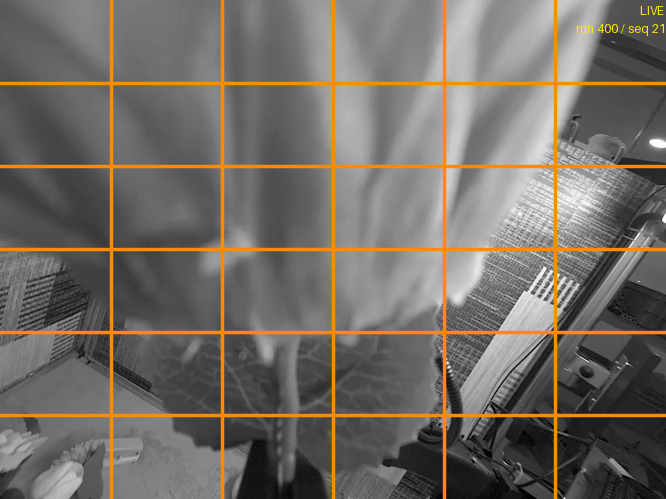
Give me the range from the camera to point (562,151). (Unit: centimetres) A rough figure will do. About 72 cm.
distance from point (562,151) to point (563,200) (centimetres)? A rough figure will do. About 9 cm.
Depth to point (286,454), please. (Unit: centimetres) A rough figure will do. About 8 cm.
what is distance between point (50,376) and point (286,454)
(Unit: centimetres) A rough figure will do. About 98 cm.
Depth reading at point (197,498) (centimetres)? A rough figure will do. About 69 cm.
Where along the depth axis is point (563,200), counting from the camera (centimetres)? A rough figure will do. About 74 cm.
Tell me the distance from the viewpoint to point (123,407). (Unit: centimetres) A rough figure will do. About 78 cm.
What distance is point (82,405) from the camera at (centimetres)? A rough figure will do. About 72 cm.
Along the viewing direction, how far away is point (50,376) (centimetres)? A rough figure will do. About 75 cm.
